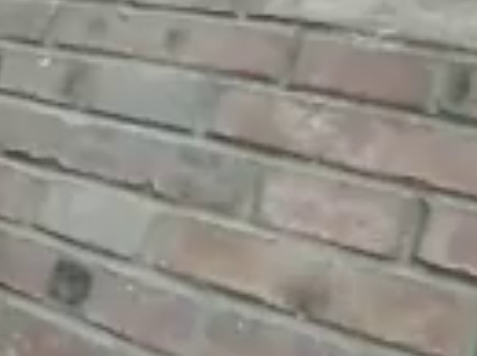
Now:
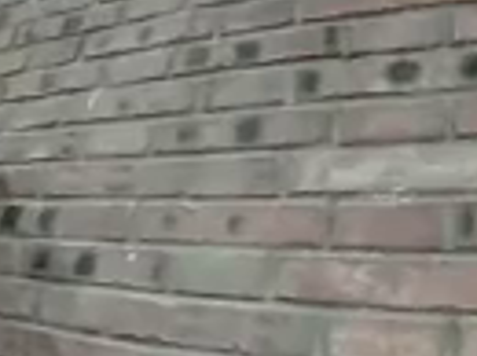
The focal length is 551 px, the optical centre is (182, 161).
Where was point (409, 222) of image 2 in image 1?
[389, 71]
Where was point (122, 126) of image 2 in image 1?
out of view
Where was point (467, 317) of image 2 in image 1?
[440, 197]
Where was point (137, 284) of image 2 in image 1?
[43, 95]
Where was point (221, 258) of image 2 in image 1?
[151, 78]
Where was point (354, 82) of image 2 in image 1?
out of view
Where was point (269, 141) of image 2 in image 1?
out of view
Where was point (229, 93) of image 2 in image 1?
out of view
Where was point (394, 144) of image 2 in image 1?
out of view
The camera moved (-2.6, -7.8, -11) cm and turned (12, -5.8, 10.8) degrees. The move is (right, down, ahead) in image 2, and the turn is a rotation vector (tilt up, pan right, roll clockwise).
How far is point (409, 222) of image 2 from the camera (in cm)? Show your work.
In image 1: (389, 71)
Lens distortion: too large to triangulate
Depth ≈ 51.7 cm
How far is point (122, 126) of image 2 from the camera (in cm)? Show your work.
In image 1: out of view, so can't triangulate
Depth ≈ 75.6 cm
